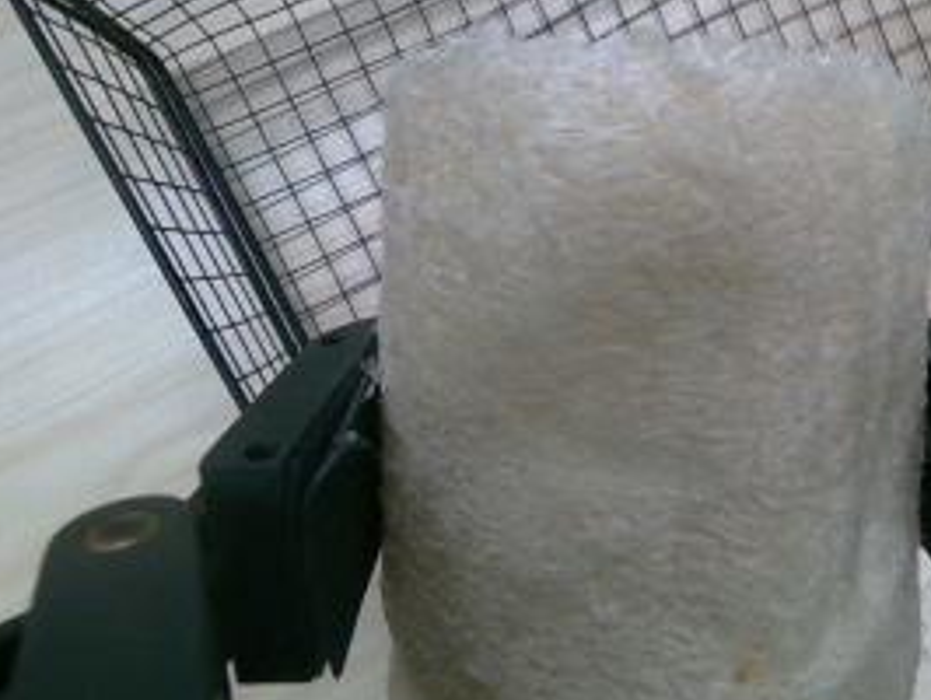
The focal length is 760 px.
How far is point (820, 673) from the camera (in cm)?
7.3
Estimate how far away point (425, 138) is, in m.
0.070
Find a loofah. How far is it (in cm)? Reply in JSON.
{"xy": [652, 386], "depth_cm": 6.9}
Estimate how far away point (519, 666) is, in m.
0.074
